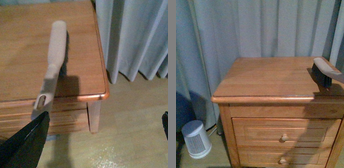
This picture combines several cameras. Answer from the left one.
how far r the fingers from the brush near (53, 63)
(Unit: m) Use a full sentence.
Measured from the fingertips, the brush near (53, 63) is 0.216 m away.
